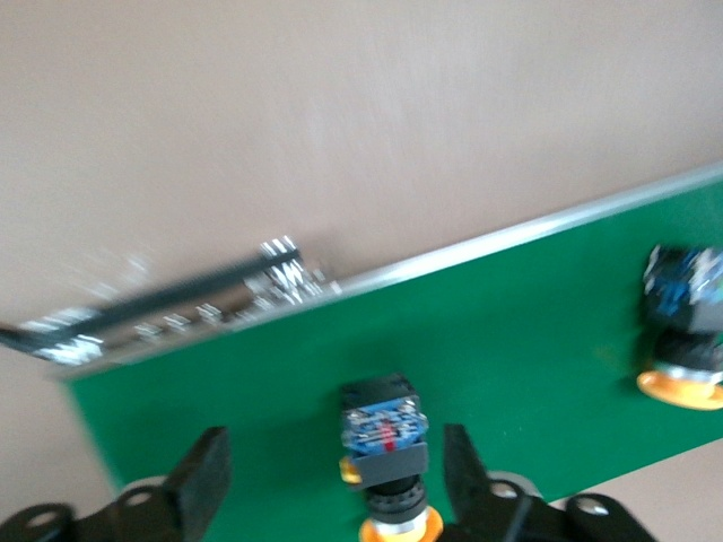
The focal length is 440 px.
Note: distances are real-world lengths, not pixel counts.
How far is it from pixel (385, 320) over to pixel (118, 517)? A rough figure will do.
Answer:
Pixel (118, 517) lies at a distance from pixel (385, 320) of about 5 in.
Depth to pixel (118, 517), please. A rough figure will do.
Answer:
From the look of it, pixel (118, 517) is 4 in from the camera.
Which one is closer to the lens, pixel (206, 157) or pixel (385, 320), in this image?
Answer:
Between pixel (206, 157) and pixel (385, 320), the one that comes first in depth is pixel (385, 320).
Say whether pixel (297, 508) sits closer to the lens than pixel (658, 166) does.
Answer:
Yes
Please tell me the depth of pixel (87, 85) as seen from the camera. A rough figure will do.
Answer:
In this image, the depth of pixel (87, 85) is roughly 9 in.
